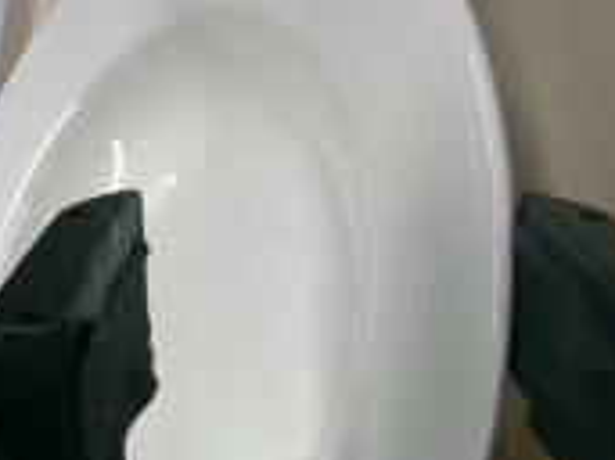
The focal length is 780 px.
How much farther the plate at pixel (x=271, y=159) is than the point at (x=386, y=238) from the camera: 7.2 cm.
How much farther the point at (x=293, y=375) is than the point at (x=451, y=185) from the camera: 6.0 cm.
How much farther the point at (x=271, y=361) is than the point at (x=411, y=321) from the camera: 6.3 cm.
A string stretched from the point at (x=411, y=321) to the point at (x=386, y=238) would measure 1.6 cm.
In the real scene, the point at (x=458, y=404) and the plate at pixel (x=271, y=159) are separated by 10.8 cm, point to point.
